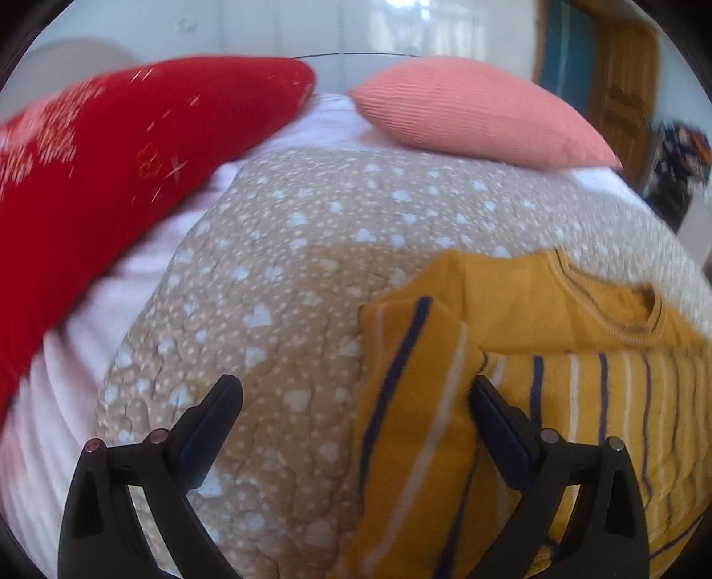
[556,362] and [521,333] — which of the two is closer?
[556,362]

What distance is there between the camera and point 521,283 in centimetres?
15.2

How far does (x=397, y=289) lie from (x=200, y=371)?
0.404 ft

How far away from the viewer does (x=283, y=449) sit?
10.7 centimetres

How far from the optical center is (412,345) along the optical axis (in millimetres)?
110

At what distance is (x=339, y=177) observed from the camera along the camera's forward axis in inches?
10.04

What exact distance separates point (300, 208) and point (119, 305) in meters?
0.176

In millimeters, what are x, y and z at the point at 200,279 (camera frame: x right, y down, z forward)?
(-107, -13, 170)

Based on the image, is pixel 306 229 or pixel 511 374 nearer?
pixel 511 374

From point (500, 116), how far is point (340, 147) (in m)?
0.235

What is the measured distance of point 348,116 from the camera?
53.6cm

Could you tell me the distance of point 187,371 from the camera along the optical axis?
0.126m

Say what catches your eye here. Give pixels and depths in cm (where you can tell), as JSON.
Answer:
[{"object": "red pillow", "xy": [111, 169]}, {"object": "pink pillow", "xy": [467, 116], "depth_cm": 25.7}, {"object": "white sheet", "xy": [53, 401]}, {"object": "beige heart-print quilt", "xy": [285, 285], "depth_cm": 16.9}]

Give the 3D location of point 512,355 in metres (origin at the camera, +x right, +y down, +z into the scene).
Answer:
(0.083, 0.030, 0.123)

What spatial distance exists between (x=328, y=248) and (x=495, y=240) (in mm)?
137

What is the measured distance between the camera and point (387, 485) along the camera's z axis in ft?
0.267

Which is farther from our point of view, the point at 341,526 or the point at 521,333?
the point at 521,333

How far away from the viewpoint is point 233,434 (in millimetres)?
108
